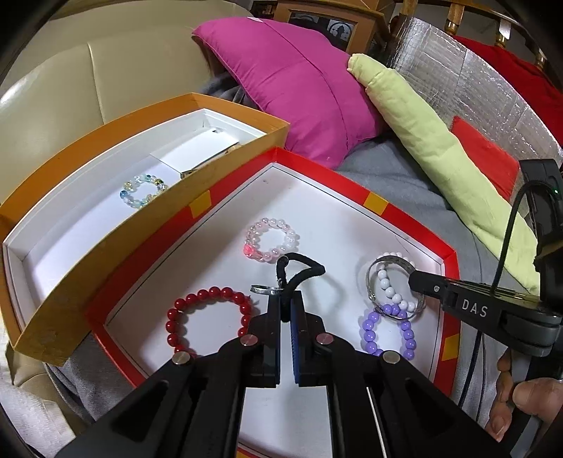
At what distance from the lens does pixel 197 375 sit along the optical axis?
65 mm

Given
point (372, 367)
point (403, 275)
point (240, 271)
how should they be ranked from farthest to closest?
1. point (403, 275)
2. point (240, 271)
3. point (372, 367)

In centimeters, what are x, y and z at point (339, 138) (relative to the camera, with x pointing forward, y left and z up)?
(29.8, -8.9, 16.0)

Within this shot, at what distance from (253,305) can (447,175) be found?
403mm

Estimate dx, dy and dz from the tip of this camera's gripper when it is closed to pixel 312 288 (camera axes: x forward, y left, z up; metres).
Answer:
(0.037, -0.025, -0.002)

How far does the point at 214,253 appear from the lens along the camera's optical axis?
6.76 inches

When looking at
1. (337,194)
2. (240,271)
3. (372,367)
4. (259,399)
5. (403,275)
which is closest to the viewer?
(372,367)

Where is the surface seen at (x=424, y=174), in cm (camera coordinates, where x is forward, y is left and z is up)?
(36.8, -30.4, 14.2)

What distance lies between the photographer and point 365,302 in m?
0.17

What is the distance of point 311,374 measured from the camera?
0.06m

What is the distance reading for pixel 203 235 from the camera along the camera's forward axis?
18.0cm

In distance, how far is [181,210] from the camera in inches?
6.29

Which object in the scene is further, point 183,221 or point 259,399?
point 183,221

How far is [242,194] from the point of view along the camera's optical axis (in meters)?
0.22

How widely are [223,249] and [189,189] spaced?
58 millimetres

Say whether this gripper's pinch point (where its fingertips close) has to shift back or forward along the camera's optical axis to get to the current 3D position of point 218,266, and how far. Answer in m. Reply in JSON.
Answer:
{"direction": "forward", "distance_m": 0.035}

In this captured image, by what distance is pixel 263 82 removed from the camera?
254mm

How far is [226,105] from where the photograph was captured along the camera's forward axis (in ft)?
0.88

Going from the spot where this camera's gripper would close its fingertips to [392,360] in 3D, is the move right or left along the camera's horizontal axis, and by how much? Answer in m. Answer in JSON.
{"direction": "right", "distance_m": 0.040}

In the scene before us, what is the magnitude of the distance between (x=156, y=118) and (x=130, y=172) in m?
0.10

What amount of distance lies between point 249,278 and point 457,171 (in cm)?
41.0

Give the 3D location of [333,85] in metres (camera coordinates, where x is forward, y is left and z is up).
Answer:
(0.281, -0.086, 0.259)

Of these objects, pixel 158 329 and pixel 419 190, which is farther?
pixel 419 190

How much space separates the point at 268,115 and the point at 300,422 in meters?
0.32

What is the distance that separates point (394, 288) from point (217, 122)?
1.011 ft

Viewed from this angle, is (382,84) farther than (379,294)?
Yes

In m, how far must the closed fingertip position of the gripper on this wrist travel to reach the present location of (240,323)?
0.04
